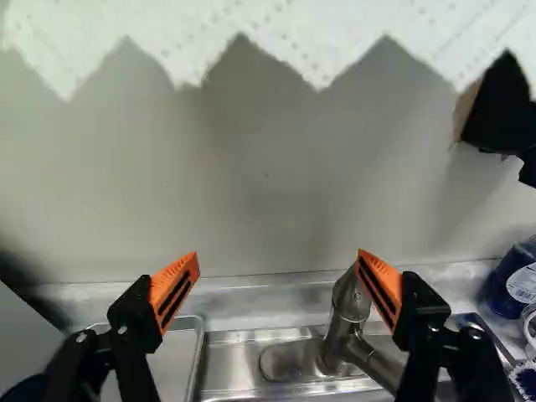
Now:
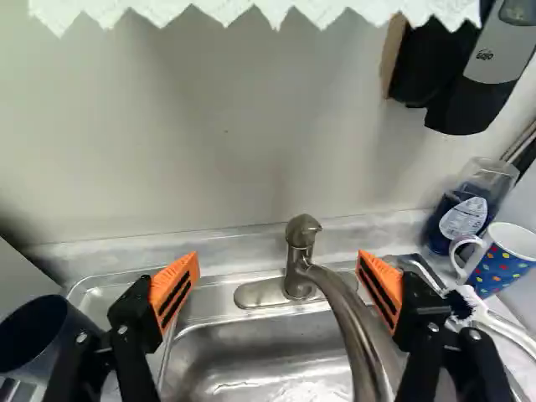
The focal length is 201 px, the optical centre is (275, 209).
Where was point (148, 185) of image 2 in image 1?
[172, 228]
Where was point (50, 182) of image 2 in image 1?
[64, 222]
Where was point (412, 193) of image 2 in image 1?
[473, 244]
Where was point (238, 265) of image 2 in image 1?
[263, 319]
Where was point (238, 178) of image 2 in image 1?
[274, 224]
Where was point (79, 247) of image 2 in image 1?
[89, 290]
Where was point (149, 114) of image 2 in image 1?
[183, 154]
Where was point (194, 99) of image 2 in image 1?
[236, 138]
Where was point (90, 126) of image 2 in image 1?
[114, 164]
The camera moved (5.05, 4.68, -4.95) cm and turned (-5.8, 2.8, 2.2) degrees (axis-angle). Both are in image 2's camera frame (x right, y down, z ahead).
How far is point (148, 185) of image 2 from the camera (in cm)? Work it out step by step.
In image 1: (172, 228)
Lens distortion: small
Corrected for the turn = (172, 228) rotated by (5.8, -2.8, -2.2) degrees = (160, 212)
Disparity in y = 212 - 185 = 27 px
Pixels from centre = 212 - 209 = 3 px
Depth = (focal length * move down - pixels from centre * move ahead) / disparity = (201 * 4.68 - 3 * (-4.95)) / 27 = (940.68 - (-14.85)) / 27 = 955.53 / 27 = 35.4 cm
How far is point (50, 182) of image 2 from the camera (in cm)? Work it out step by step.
In image 1: (64, 222)
Lens distortion: too large to triangulate
Estimated depth ~ 32.9 cm
